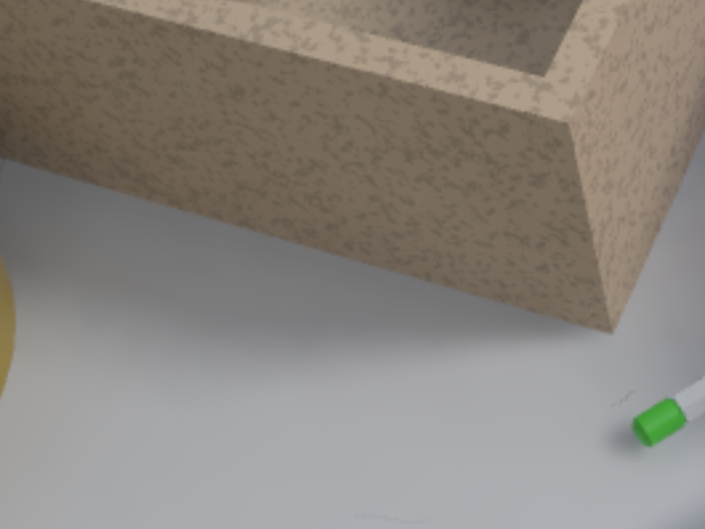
the surface at (450, 14) z-depth (cm):
48.3
the surface at (142, 357) camera depth (cm):
45.3
the surface at (424, 134) z-depth (cm):
39.5
estimated depth of the surface at (203, 264) (cm):
46.3
camera range to the surface at (485, 27) (cm):
47.9
